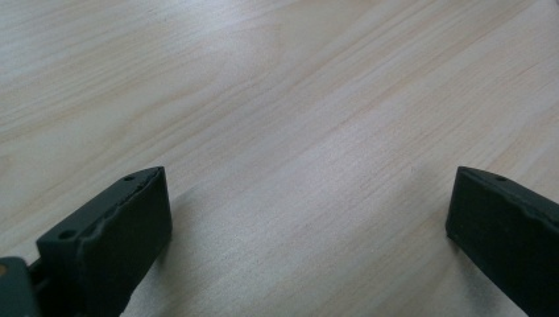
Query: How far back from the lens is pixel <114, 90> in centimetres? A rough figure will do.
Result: About 13 centimetres.
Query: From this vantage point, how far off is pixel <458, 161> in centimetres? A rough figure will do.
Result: About 11 centimetres.
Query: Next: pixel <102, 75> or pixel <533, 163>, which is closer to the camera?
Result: Pixel <533, 163>.
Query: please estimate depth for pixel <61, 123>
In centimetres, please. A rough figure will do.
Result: About 12 centimetres.
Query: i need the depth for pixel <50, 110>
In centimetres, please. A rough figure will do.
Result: About 12 centimetres.
